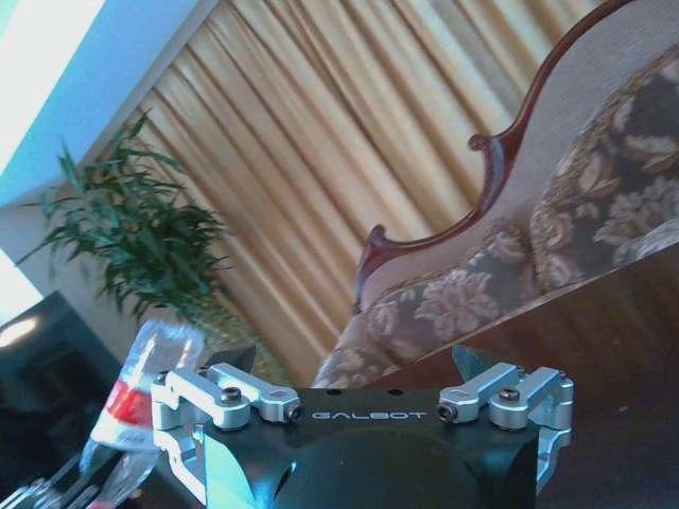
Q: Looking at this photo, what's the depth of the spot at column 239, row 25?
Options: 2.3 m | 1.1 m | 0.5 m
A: 2.3 m
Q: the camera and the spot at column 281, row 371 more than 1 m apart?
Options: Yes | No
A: Yes
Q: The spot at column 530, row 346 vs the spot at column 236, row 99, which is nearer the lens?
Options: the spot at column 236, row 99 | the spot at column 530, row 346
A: the spot at column 530, row 346
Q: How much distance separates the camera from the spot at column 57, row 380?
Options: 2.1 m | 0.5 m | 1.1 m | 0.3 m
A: 2.1 m
